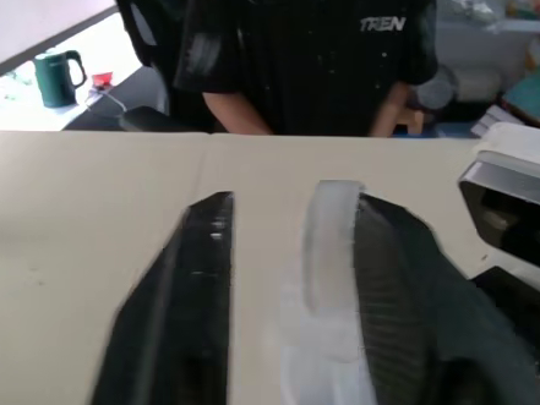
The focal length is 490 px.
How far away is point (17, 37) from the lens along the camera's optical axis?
1.116m

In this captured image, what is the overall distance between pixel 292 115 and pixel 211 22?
0.740 ft

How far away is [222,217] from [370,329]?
3.1 cm

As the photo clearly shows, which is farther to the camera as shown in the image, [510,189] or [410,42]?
[410,42]

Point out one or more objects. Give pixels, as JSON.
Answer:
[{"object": "white plunger", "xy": [327, 244]}]

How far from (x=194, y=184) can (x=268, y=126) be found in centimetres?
39.6

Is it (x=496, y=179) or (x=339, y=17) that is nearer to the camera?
(x=496, y=179)

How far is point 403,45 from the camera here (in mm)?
889

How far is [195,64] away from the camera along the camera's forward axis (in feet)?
2.817

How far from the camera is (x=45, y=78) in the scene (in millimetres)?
1397

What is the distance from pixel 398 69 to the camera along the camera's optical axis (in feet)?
3.003

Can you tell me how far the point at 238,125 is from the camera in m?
0.898

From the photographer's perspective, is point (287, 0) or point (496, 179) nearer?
point (496, 179)

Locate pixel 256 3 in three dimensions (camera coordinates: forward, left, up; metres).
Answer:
(0.821, 0.023, 0.349)

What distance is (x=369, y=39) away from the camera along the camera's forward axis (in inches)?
33.86

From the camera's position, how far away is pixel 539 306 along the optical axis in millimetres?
176

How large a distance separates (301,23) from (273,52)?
6.9 cm

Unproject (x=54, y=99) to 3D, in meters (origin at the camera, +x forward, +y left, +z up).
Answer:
(1.425, 0.660, 0.315)
